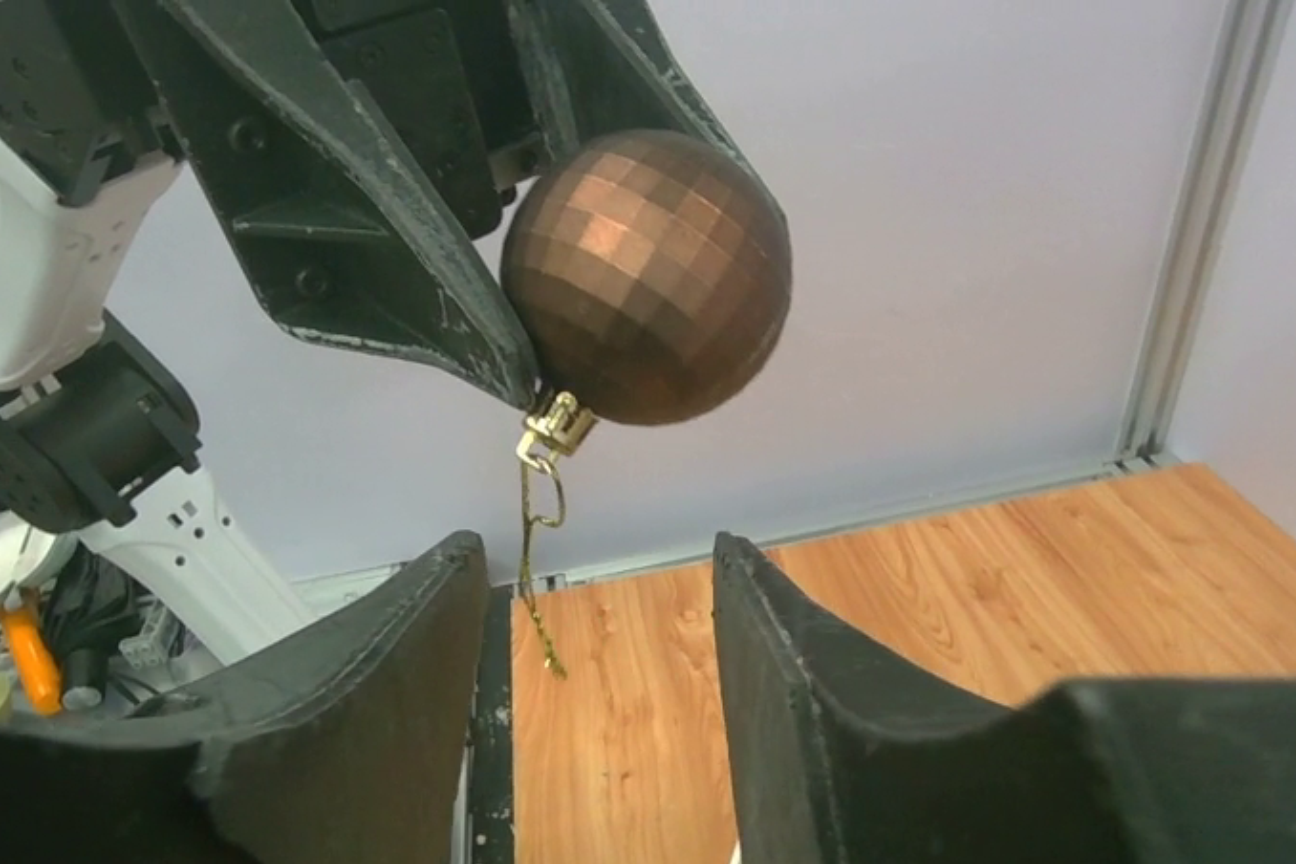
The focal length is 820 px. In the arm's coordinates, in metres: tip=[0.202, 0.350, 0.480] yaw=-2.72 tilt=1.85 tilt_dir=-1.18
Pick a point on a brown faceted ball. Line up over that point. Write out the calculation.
Brown faceted ball: pixel (645, 253)
Spot straight below the gripper: (595, 553)
Gap right in the image ~ 0.017 m
Gap up in the image ~ -0.002 m
Image right, in the arm's axes = (cos(yaw), sin(yaw)) = (cos(-2.72), sin(-2.72)) = (-0.912, -0.409)
Image up, in the arm's axes = (-sin(yaw), cos(yaw)) = (0.409, -0.912)
Move = gap right * image right + gap up * image up = 0.017 * (-0.912, -0.409) + (-0.002) * (0.409, -0.912) = (-0.016, -0.005) m
Goal = tip + move = (0.202, 0.350) + (-0.016, -0.005) = (0.186, 0.345) m
Distance to move = sqrt((-0.016)**2 + (-0.005)**2) = 0.017 m
Already lined up (within 0.02 m)? 0.017 < 0.02, so yes
